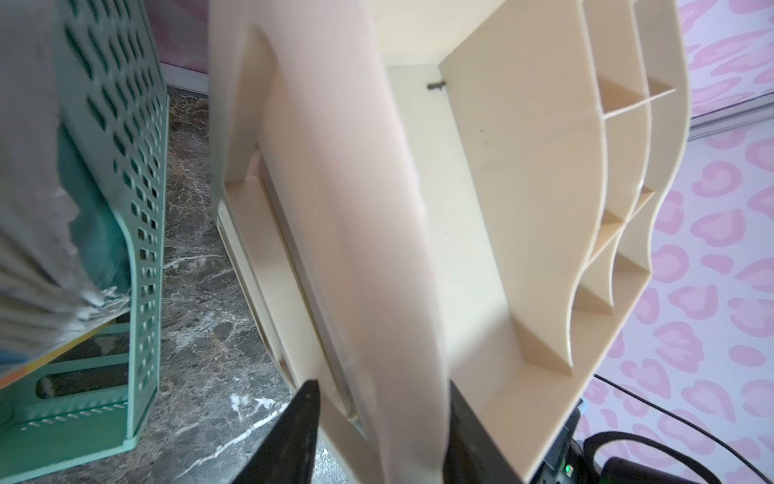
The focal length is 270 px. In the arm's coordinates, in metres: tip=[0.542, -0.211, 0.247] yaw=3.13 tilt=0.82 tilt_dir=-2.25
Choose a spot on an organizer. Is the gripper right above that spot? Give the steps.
Organizer: pixel (57, 432)
Spot straight below the gripper: (257, 320)
Gap right in the picture ≈ -0.125 m
Gap up in the picture ≈ -0.054 m
Picture right, in the arm's axes = (cos(yaw), sin(yaw)) = (cos(3.13), sin(3.13)) = (-1.000, 0.012)
Picture up, in the arm's axes = (-sin(yaw), cos(yaw)) = (-0.012, -1.000)
Move = gap right × picture right + gap up × picture up = -0.125 × (-1.000, 0.012) + (-0.054) × (-0.012, -1.000) = (0.126, 0.052) m
Target = tip + move = (0.542, -0.211) + (0.126, 0.052) = (0.668, -0.159) m
Distance to move = √(0.126² + 0.052²) = 0.136 m
Lined up (within 0.02 m)? 0.136 ≥ 0.02, so no
